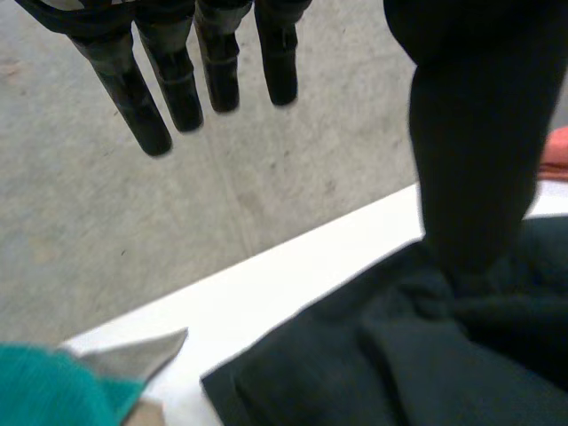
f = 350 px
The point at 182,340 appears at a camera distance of 16.7 inches.
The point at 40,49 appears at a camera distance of 19.8 inches.
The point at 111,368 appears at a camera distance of 14.9 inches.
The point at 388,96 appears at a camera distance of 31.0 inches.
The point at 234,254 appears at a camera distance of 26.4 inches.
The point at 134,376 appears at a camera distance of 14.0 inches.
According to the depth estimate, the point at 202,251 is 25.4 inches from the camera.
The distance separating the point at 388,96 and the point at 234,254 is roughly 19.4 inches.
